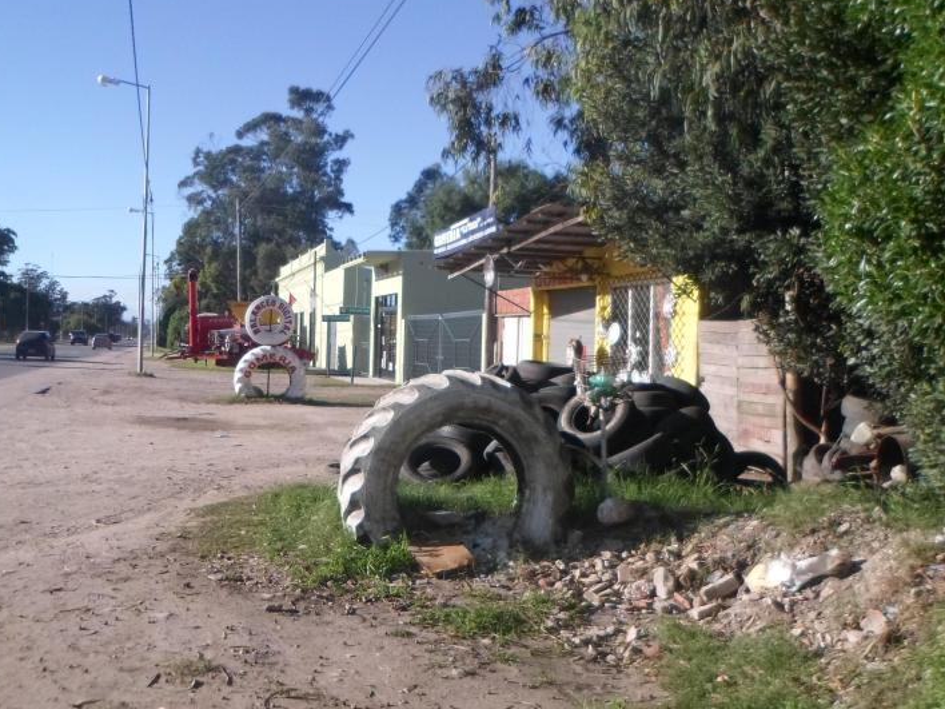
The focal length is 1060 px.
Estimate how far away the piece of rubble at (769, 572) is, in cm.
567.6
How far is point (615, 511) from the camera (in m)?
6.969
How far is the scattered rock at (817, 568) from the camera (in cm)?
546.5
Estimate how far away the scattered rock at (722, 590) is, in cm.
577.3
